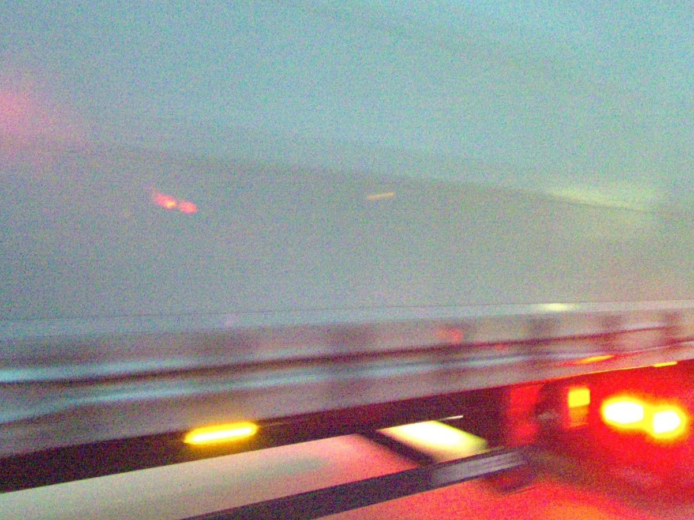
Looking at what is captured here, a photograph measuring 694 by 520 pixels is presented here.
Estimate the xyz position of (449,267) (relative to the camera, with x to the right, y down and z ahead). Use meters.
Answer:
(0.45, 0.03, 2.50)

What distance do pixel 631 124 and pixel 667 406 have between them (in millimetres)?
1769

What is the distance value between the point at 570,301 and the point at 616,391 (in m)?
0.65

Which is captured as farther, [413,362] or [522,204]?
[522,204]

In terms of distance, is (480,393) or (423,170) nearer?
(423,170)

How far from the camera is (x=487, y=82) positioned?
8.61 ft

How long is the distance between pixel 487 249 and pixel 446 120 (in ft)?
1.94

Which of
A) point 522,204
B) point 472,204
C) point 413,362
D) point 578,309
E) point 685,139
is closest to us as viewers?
point 413,362

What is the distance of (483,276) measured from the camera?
2648 mm

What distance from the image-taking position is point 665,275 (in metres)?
3.38

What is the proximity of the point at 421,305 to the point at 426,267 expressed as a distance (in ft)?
0.52

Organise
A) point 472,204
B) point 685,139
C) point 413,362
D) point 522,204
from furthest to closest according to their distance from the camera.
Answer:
1. point 685,139
2. point 522,204
3. point 472,204
4. point 413,362

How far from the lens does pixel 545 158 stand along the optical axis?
9.30 feet

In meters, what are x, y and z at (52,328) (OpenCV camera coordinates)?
(-0.85, 0.19, 1.62)

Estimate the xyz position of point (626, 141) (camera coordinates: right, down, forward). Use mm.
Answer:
(1580, -641, 3240)

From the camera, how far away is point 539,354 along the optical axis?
2.82m

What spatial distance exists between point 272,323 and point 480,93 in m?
1.42

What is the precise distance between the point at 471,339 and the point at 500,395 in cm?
55

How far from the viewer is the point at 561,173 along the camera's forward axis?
2903mm

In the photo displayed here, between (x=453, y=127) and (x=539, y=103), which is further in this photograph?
(x=539, y=103)

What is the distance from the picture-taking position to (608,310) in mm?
3068

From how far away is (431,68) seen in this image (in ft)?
7.94

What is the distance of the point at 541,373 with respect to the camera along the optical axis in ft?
9.02
